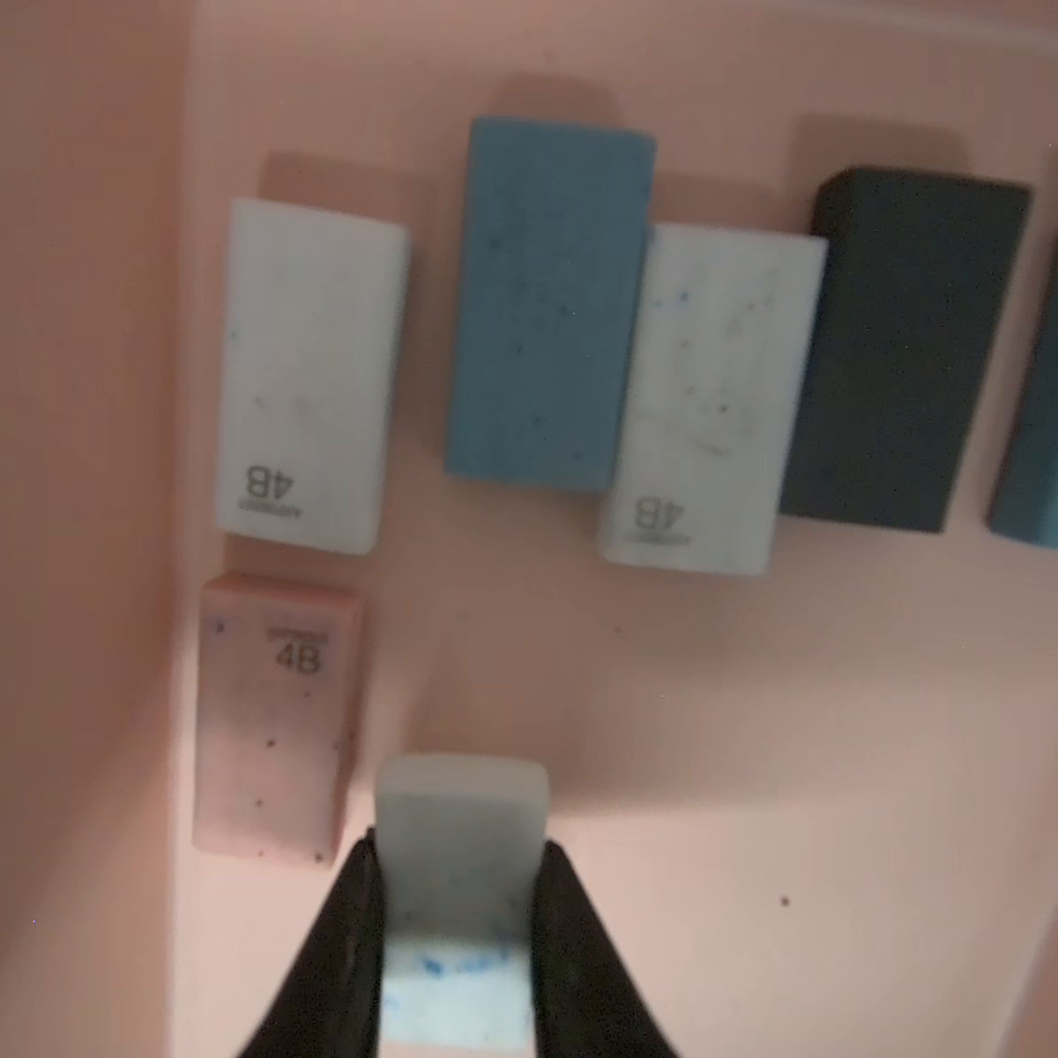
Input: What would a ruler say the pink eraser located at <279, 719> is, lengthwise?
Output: My estimate is 47 millimeters.
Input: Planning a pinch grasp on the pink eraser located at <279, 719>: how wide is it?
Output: 27 millimeters, roughly.
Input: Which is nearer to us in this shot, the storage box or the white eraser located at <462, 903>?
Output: The white eraser is the nearer one.
